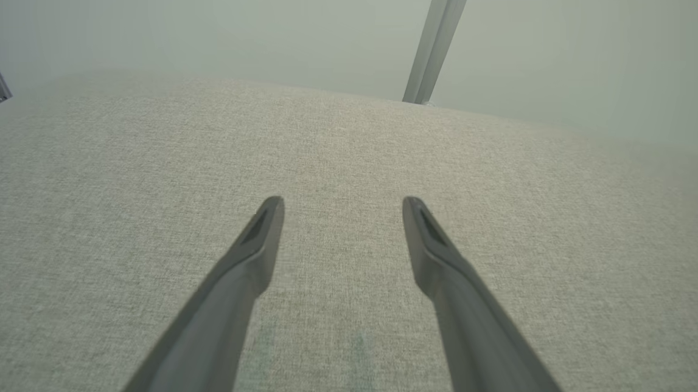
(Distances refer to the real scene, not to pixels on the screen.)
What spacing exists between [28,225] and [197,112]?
15.3cm

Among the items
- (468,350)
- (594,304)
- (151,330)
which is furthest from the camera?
(594,304)

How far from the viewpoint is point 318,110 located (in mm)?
310

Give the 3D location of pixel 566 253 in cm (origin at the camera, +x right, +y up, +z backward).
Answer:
(15.3, -4.1, -21.4)

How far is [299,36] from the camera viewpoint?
551mm

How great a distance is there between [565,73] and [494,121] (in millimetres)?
407

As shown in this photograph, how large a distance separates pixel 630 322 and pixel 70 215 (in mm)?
343

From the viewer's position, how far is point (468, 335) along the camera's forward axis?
6.7 centimetres

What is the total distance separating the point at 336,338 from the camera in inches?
5.69

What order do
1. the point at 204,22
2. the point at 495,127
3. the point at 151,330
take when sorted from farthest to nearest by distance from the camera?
the point at 204,22 > the point at 495,127 > the point at 151,330

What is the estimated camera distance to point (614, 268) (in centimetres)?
21.4

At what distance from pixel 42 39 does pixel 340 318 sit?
769 mm

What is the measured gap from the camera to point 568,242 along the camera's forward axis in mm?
224

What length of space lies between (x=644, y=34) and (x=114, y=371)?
3.011ft

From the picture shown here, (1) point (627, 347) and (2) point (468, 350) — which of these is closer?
(2) point (468, 350)

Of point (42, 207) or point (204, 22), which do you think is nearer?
point (42, 207)

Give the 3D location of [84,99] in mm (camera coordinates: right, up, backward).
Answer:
(-242, 88, -254)

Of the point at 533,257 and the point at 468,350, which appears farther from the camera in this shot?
the point at 533,257

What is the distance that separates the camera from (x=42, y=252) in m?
0.146

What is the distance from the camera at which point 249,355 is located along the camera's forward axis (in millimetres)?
133

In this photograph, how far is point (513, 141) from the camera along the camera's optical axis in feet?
1.109

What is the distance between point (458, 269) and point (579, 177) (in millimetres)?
303

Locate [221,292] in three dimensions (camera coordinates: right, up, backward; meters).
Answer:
(-0.030, -0.023, -0.070)
